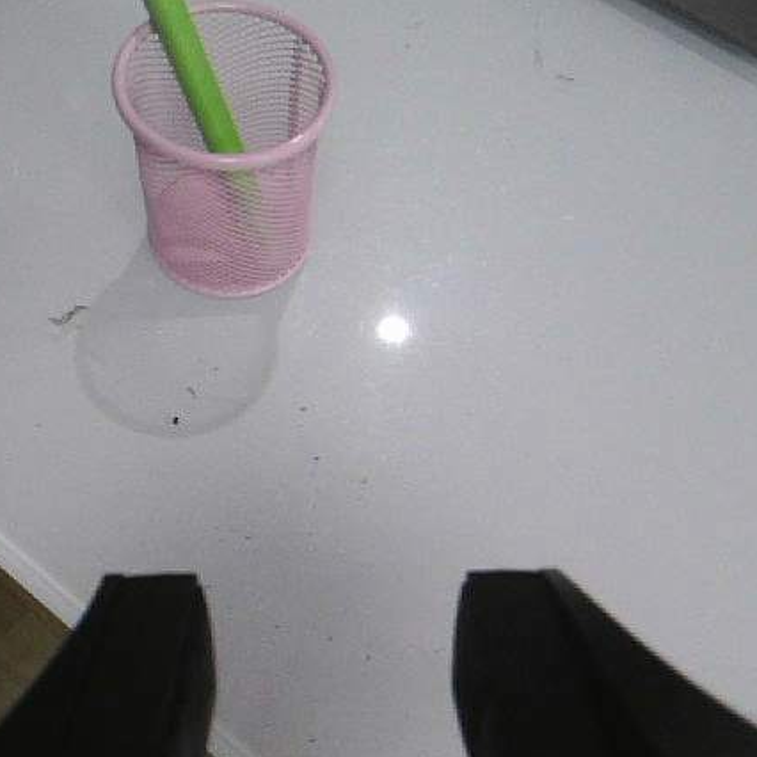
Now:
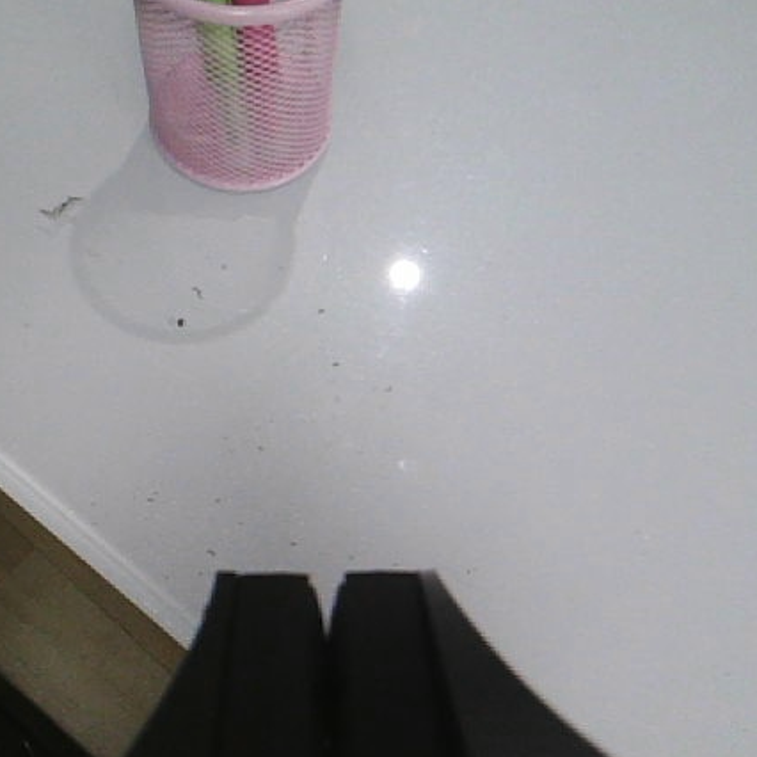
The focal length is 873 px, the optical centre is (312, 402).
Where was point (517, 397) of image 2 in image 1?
[482, 487]
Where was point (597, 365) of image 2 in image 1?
[555, 456]
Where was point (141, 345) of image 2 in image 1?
[139, 442]
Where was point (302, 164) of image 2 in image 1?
[286, 273]
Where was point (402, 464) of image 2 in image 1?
[377, 551]
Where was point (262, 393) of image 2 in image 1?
[249, 485]
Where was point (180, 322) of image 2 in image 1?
[175, 420]
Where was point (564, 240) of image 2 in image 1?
[523, 341]
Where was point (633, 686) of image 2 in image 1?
hidden
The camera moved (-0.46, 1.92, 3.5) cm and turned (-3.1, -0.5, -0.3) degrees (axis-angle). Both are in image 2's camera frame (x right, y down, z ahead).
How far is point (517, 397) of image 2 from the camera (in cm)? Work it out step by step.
Match in image 1: (482, 487)
Lens distortion: small
With the camera's turn undone = (482, 487) rotated by (3.1, 0.5, 0.3) degrees = (489, 441)
Parallax in y = 441 − 397 = 44 px
Pixels from centre = 441 − 402 = 39 px
Depth = (focal length × move down − pixels from centre × move ahead) ÷ parallax = (873 × 1.92 − 39 × 3.5) ÷ 44 = (1676.16 − 136.5) ÷ 44 = 1539.66 ÷ 44 = 35.0 cm
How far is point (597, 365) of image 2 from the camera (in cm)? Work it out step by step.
Match in image 1: (555, 456)
Lens distortion: small
With the camera's turn undone = (555, 456) rotated by (3.1, 0.5, 0.3) degrees = (563, 410)
Parallax in y = 410 − 365 = 45 px
Pixels from centre = 410 − 402 = 8 px
Depth = (focal length × move down − pixels from centre × move ahead) ÷ parallax = (873 × 1.92 − 8 × 3.5) ÷ 45 = (1676.16 − 28) ÷ 45 = 1648.16 ÷ 45 = 36.6 cm
